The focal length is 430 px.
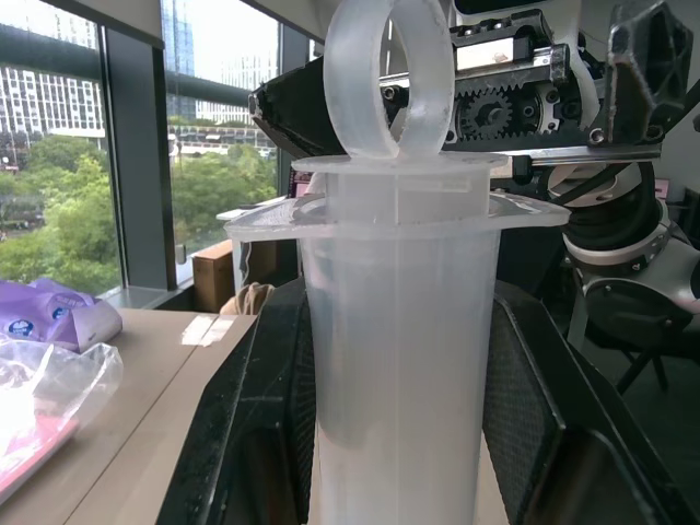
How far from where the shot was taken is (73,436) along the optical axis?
1.232ft

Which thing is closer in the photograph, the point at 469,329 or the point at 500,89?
the point at 469,329

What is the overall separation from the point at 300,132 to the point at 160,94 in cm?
97.4

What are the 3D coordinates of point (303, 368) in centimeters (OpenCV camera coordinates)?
(-0.9, 1.8, 7.1)

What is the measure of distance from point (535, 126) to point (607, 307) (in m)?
0.21

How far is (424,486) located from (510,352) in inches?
1.33

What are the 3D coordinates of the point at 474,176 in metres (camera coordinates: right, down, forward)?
(0.019, -0.013, 0.070)

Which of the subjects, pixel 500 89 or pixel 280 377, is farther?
pixel 500 89

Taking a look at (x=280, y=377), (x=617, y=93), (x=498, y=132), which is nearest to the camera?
(x=280, y=377)

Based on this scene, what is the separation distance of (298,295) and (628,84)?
8.9cm

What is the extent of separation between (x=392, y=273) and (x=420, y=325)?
1.0 cm

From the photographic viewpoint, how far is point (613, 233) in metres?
0.27

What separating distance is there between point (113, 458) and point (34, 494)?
5.7 cm

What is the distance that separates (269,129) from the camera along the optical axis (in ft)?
0.39

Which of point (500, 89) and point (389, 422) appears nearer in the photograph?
point (389, 422)

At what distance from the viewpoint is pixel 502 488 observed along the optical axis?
73 millimetres

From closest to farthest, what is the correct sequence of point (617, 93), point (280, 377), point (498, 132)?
point (280, 377), point (617, 93), point (498, 132)

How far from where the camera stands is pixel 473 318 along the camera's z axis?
0.247ft

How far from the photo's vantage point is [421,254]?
2.72 inches

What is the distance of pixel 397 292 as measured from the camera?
0.07 metres

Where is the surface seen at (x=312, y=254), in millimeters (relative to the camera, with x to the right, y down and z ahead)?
(-8, -1, 77)

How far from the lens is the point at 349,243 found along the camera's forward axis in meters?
0.07

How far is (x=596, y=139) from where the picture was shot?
12.3cm
